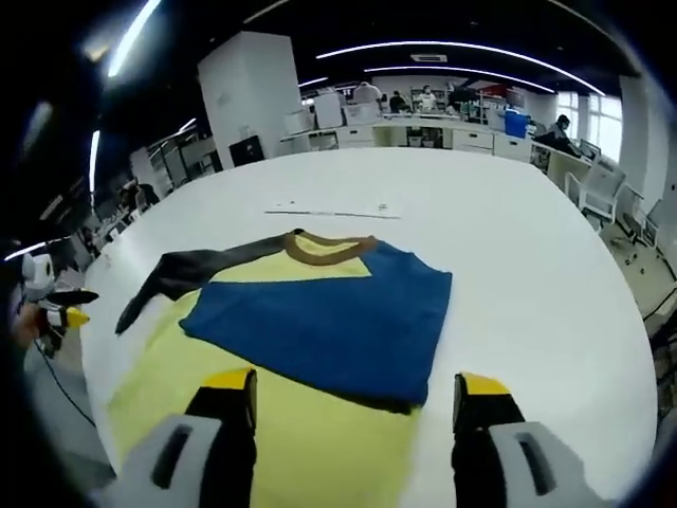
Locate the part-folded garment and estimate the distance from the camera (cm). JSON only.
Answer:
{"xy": [317, 338], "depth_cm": 19.6}

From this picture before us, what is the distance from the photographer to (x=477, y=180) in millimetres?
466

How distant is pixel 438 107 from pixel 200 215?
5.956m

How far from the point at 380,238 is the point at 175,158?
628.2 cm

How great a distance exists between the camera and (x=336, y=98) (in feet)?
5.860

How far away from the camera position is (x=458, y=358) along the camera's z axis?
0.166m

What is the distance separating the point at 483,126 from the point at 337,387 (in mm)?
2894

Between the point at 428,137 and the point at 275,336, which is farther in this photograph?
the point at 428,137

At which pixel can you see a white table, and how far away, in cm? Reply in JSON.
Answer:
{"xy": [530, 243], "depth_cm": 26.1}

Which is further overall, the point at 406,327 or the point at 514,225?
the point at 514,225

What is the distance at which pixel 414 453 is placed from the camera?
11.4cm

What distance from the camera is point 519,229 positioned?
29.2 cm

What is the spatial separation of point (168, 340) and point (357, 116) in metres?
2.325

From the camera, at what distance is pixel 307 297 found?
238mm

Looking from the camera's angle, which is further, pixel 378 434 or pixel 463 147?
pixel 463 147

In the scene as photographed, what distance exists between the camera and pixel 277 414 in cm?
14.7

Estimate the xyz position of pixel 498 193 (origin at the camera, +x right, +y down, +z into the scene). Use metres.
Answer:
(0.335, -0.175, 0.402)

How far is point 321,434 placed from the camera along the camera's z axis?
5.21 inches

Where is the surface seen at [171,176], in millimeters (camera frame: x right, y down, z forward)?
(-4470, -2363, 3864)
